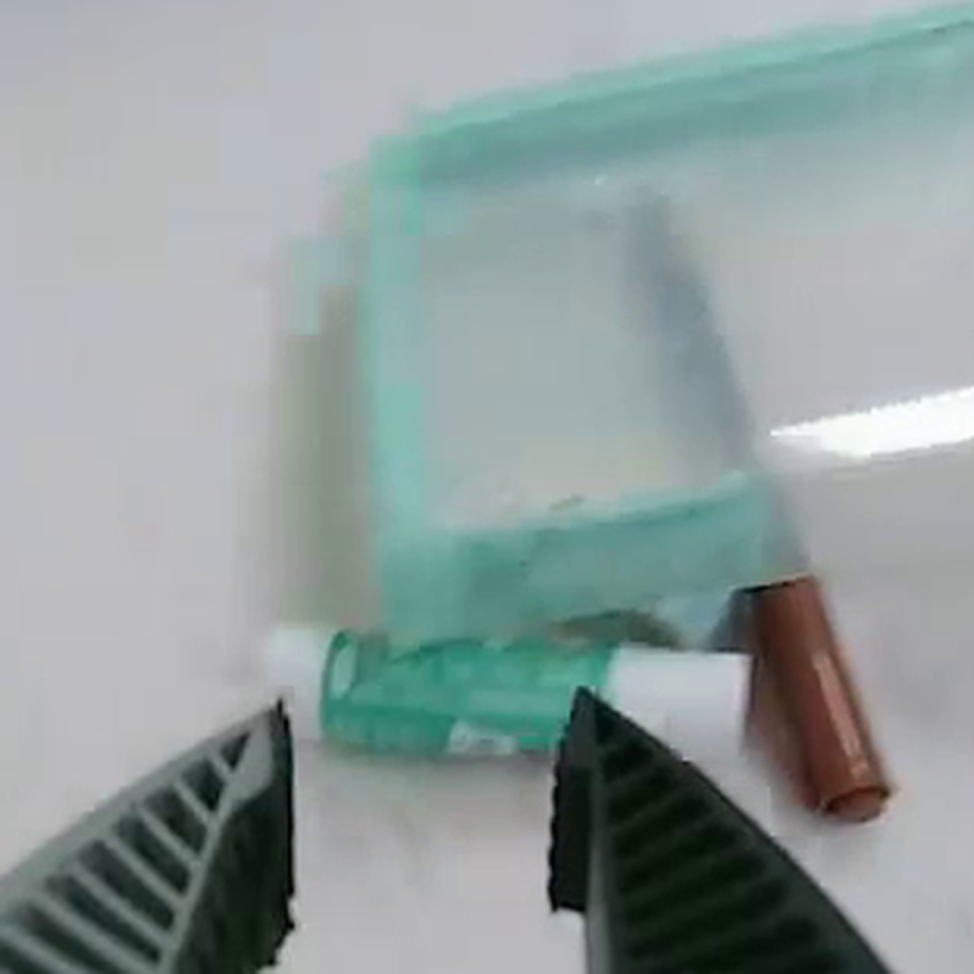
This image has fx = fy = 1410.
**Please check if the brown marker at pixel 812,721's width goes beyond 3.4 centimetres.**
No

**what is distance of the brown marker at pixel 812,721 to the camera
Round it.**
23 centimetres

